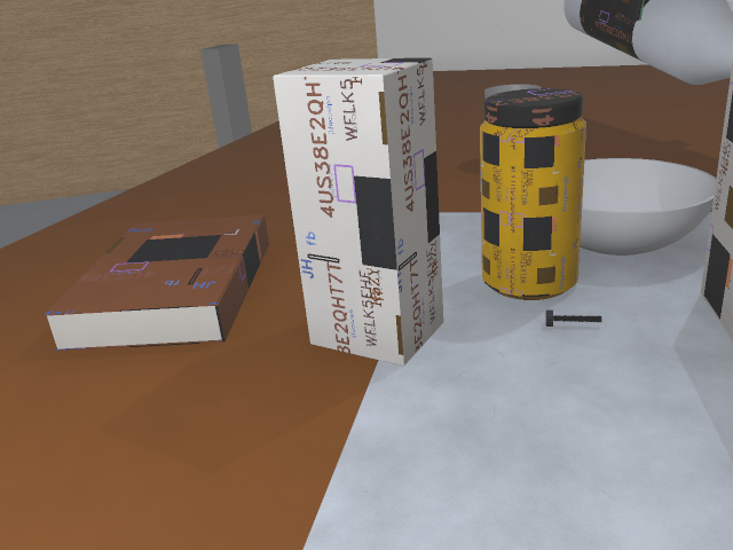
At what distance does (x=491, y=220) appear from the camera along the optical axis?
1.628ft

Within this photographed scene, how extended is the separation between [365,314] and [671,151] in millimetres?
583

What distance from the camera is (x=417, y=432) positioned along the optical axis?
0.378 m

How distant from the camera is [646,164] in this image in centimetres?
63.0

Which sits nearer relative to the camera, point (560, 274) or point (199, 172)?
point (560, 274)

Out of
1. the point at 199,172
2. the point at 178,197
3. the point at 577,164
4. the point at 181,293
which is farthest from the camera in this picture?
the point at 199,172

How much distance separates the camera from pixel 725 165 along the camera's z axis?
1.446 ft

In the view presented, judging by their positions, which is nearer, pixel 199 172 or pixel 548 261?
pixel 548 261

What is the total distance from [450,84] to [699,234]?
36.62 inches

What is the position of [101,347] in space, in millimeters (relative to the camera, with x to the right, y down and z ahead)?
(-200, 55, 500)

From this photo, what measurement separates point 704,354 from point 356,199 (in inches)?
9.54

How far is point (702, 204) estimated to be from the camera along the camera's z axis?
0.516 m

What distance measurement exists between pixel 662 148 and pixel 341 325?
1.963 feet

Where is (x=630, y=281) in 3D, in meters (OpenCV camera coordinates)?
(0.208, 0.005, 0.524)

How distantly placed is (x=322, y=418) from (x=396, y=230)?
12.2 centimetres

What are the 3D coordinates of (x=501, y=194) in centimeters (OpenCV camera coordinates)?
(9.7, -5.8, 48.0)

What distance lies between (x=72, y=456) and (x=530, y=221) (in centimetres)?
33.5

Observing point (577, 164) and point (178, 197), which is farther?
point (178, 197)

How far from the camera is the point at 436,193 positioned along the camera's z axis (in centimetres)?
44.5

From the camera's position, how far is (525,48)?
1.529m

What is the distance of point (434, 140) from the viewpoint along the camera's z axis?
0.431 meters

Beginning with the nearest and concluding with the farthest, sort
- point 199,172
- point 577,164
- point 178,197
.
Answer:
1. point 577,164
2. point 178,197
3. point 199,172

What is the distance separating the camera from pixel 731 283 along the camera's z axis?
0.434m
